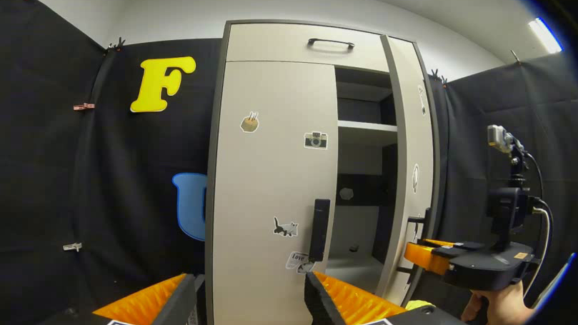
From the camera's viewpoint, the closer of the spot at pixel (212, 4) and the spot at pixel (213, 193) is the spot at pixel (213, 193).
The scene depth at the spot at pixel (92, 248) is 698 mm.
Between the spot at pixel (106, 138) and the spot at pixel (284, 273), the more distant from the lens is the spot at pixel (106, 138).
The camera sees the spot at pixel (168, 298) at a depth of 96 mm.
In camera coordinates, the spot at pixel (324, 286) has a depth of 128 mm.
Measured point to point, the spot at pixel (106, 138) and the spot at pixel (212, 4) are 1125 mm apart.
The straight-line distance between the spot at pixel (324, 286) and the spot at pixel (168, 298) is 98 mm.
The straight-line distance between the spot at pixel (92, 248) and the spot at pixel (284, 273) is 939 mm.
